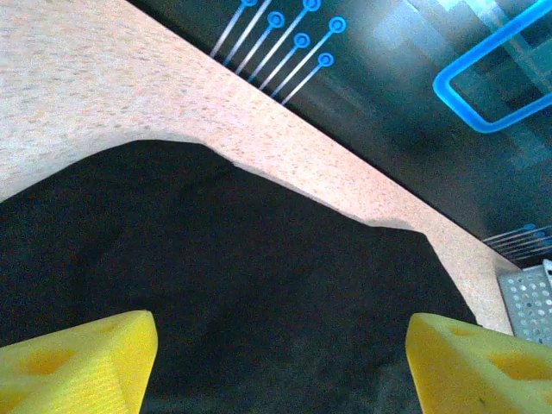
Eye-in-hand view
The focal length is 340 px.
(1) So is the surface at x=397, y=213 further from the camera than 1 m, would you say? Answer yes or no.
Solution: No
(2) So is the surface at x=147, y=351 further from the camera than 0.18 m, would you say? Answer yes or no.
Solution: No
(3) So is the surface at x=77, y=54 further from the camera than 0.2 m, would you say? Answer yes or no.
Solution: Yes
(4) So is the surface at x=398, y=276 further from the camera than 0.5 m, would you say? Answer yes or no.
Solution: No
